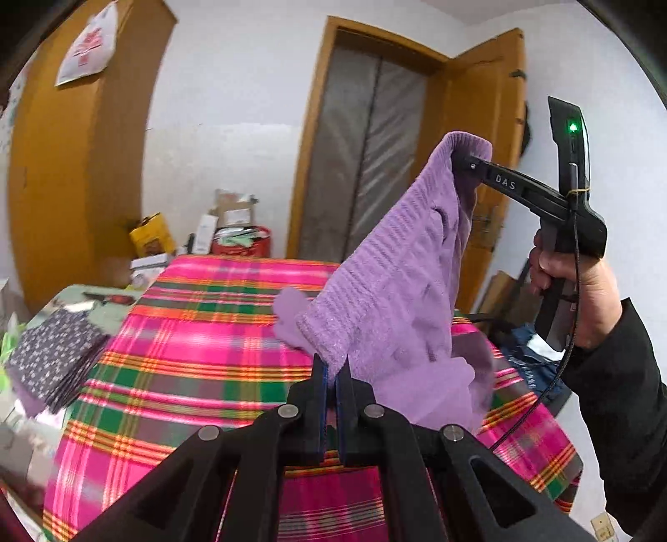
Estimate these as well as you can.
**the spot at x=200, y=390 further from lens than the spot at x=231, y=336
A) Yes
B) No**
B) No

**how far behind the spot at x=280, y=455, depth-wise, is the spot at x=377, y=141?
A) 2.40 m
B) 1.52 m**
B) 1.52 m

**What's the distance to the spot at x=198, y=243 from the camera position?
A) 0.64 m
B) 0.33 m
C) 1.26 m
D) 2.47 m**
C) 1.26 m

**Which is nearer to the camera, would you say: the spot at x=502, y=284 or the spot at x=355, y=498?
A) the spot at x=502, y=284
B) the spot at x=355, y=498**
B) the spot at x=355, y=498

**how far the spot at x=355, y=498 from the spot at x=377, y=141
A) 1.91 m
B) 0.97 m**
A) 1.91 m

